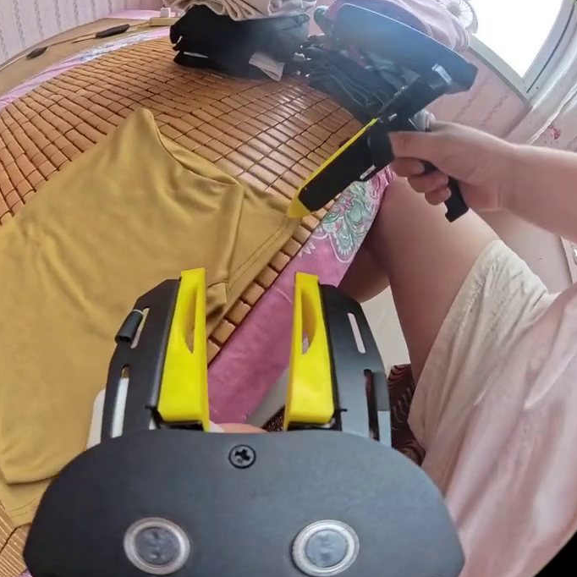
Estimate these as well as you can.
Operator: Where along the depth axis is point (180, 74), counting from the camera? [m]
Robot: It's roughly 0.391 m from the lens.
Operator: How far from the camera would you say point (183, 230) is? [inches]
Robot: I'd say 10.1 in.
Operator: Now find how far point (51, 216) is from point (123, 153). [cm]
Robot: Somewhere around 14.1 cm.
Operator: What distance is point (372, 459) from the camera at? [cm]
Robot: It's about 5.0 cm away.
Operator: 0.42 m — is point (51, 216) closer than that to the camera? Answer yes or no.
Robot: Yes.
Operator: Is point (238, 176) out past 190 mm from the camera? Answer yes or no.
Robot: Yes.
